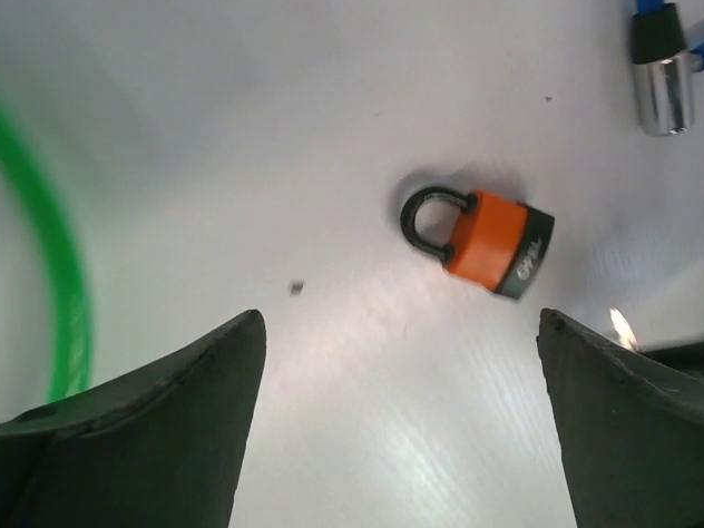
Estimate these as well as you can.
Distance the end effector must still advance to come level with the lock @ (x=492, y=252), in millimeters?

61 mm

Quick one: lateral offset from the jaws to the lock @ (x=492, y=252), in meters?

right 0.04 m

